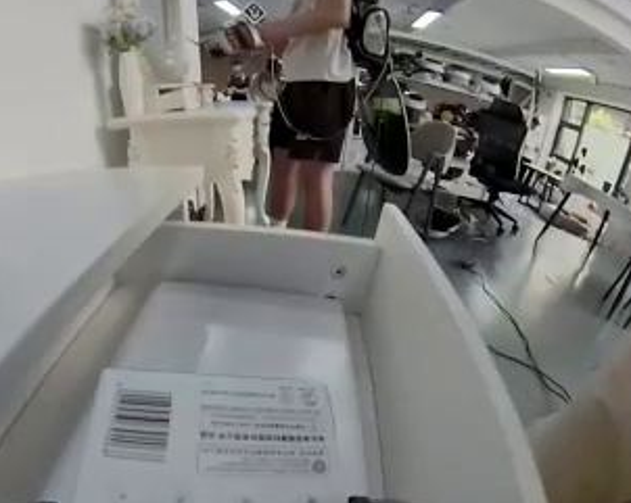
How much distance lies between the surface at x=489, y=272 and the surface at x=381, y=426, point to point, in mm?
2311 mm
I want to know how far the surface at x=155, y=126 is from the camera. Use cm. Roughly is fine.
98 cm
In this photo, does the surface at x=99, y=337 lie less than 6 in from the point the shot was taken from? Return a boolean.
false
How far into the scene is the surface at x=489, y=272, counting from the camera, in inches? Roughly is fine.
88 in
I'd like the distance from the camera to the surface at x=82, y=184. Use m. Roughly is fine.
0.25 m
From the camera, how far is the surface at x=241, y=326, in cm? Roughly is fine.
27 cm
